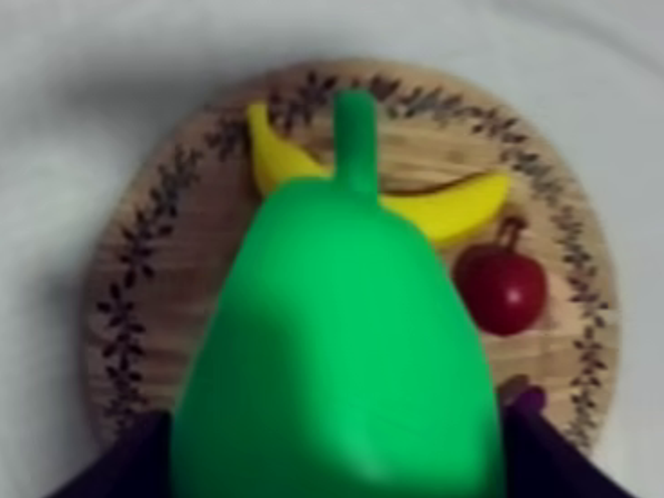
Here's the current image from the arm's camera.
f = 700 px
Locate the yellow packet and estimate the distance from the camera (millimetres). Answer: Not in this picture
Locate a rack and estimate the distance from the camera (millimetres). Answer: Not visible
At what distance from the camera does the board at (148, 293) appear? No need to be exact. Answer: Approx. 346 mm
